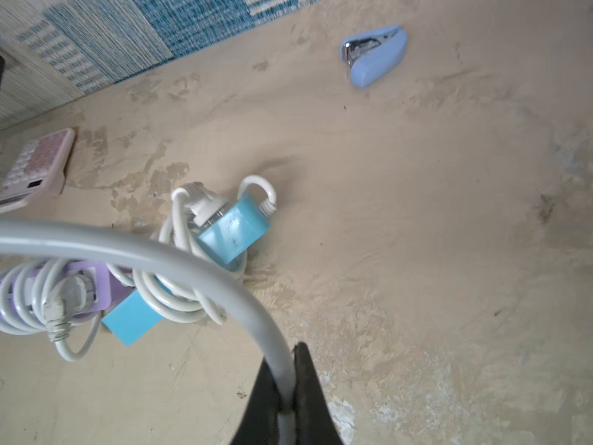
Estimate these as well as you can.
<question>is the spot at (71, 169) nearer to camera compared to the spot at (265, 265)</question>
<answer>Nope.</answer>
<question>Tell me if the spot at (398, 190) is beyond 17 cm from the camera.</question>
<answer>Yep.</answer>
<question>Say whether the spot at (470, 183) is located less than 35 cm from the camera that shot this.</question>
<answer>Yep.</answer>
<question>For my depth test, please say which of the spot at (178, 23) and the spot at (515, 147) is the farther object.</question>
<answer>spot at (178, 23)</answer>
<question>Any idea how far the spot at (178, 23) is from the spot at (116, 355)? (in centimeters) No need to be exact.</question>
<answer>41</answer>
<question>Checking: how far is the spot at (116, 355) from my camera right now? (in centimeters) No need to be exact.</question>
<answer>27</answer>
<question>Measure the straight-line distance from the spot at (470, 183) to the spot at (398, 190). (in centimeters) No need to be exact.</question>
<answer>5</answer>
